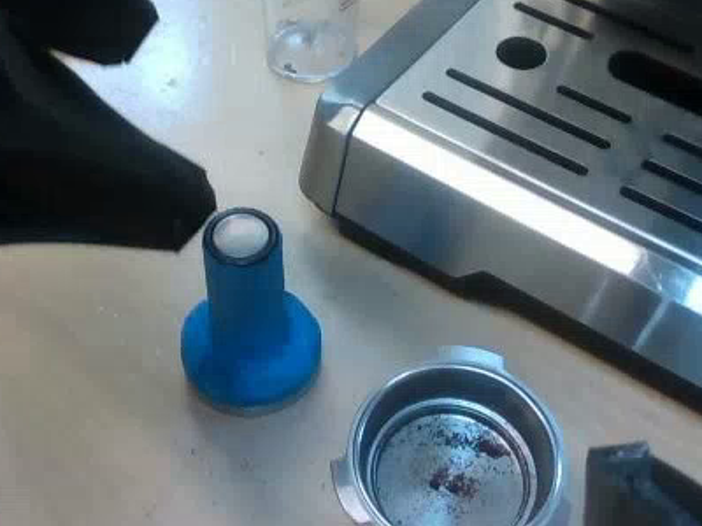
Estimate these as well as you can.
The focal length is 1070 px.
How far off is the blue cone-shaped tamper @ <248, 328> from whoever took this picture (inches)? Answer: Roughly 14.1 in from the viewpoint.
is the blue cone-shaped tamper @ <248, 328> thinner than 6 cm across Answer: yes
